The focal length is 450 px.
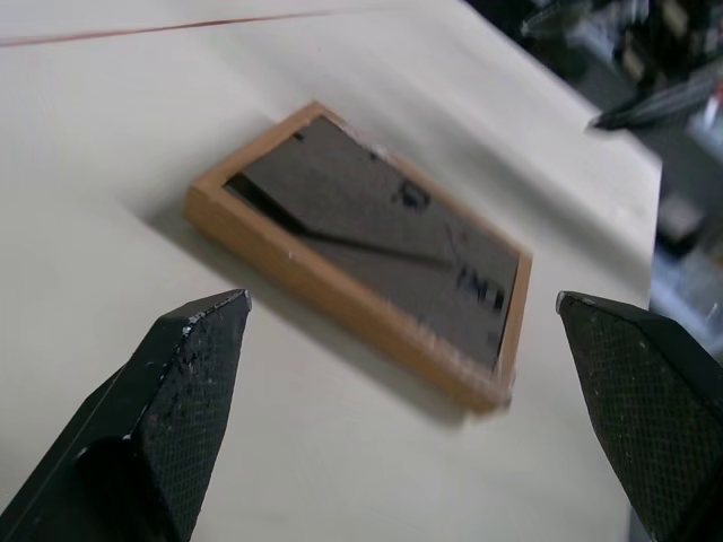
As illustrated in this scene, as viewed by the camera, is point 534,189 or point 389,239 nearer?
point 389,239

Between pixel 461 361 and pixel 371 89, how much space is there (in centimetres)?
26.4

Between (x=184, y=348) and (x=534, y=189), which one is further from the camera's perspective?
(x=534, y=189)

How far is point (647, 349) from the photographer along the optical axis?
0.07 metres

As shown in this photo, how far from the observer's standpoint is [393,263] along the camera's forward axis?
0.22m

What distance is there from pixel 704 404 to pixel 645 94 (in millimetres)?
281

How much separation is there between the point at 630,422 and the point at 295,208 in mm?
160

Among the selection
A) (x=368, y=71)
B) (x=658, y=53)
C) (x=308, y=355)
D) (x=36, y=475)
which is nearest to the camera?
(x=36, y=475)

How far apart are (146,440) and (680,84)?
33.3 centimetres

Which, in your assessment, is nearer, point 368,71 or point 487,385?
point 487,385

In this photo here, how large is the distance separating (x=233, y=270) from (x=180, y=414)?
13.8 cm

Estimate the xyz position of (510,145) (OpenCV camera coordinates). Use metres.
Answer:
(0.145, -0.127, 0.440)

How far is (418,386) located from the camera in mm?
206

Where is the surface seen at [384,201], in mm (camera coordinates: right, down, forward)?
(12, -39, 242)

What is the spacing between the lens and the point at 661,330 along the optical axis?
0.07m

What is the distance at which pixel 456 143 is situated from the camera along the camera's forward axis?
385 millimetres

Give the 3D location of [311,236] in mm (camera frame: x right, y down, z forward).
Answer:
(-23, -16, 198)

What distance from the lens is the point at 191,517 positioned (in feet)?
0.22

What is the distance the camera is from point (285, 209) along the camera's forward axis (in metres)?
0.20

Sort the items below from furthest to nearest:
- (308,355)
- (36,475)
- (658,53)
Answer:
1. (658,53)
2. (308,355)
3. (36,475)

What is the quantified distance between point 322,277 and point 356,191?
0.07 m

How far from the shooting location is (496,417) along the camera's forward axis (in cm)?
21.6

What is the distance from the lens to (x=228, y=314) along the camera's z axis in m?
0.09
